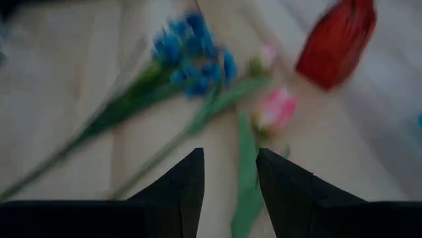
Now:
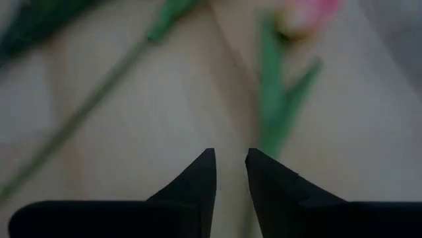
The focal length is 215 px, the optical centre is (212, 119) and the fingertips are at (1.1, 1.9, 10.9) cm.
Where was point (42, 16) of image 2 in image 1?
[120, 110]
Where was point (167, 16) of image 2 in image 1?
[203, 116]
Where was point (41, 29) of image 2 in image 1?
[117, 118]
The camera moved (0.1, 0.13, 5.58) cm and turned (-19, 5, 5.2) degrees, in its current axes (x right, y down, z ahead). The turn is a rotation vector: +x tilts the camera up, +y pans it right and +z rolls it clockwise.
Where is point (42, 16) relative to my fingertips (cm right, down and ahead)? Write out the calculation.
Match in image 1: (120, 110)
Lens distortion: small
Corrected for the turn = (120, 110) rotated by (19, -5, -5.2) degrees = (86, 43)
Disparity in x = 86 − 42 = 44 px
Pixels from centre = 86 − 212 = -126 px
Depth = (focal length × move right − pixels from centre × move ahead) ÷ disparity = (215 × 0.1 − (-126) × 5.58) ÷ 44 = (21.5 − (-703.08)) ÷ 44 = 724.58 ÷ 44 = 16.5 cm
Right of the camera ≈ -13.2 cm
Down from the camera ≈ -8.0 cm
Offset = (right, down, depth) − fingertips = (-13.2, -8.0, 16.5) − (1.1, 1.9, 10.9) = (-14.3, -9.9, 5.6) cm
Would closing now pinch that exact spot? no
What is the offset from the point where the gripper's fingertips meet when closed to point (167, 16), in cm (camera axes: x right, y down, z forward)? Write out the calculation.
Match in image 1: (203, 116)
Lens distortion: small
Corrected for the turn = (203, 116) rotated by (19, -5, -5.2) degrees = (179, 43)
Disparity in y = 43 − 16 = 27 px
Pixels from centre = 43 − 119 = -76 px
Depth = (focal length × move down − pixels from centre × move ahead) ÷ disparity = (215 × 0.13 − (-76) × 5.58) ÷ 27 = (27.95 − (-424.08)) ÷ 27 = 452.03 ÷ 27 = 16.7 cm
Right of the camera = (x − centre x) × depth ÷ focal length = (167 − 212) × 16.7 ÷ 215 = -3.5 cm
Down from the camera = (y − centre y) × depth ÷ focal length = (16 − 119) × 16.7 ÷ 215 = -8.0 cm
Offset = (right, down, depth) − fingertips = (-3.5, -8.0, 16.7) − (1.1, 1.9, 10.9) = (-4.6, -9.9, 5.8) cm
Would closing now pinch that exact spot? no
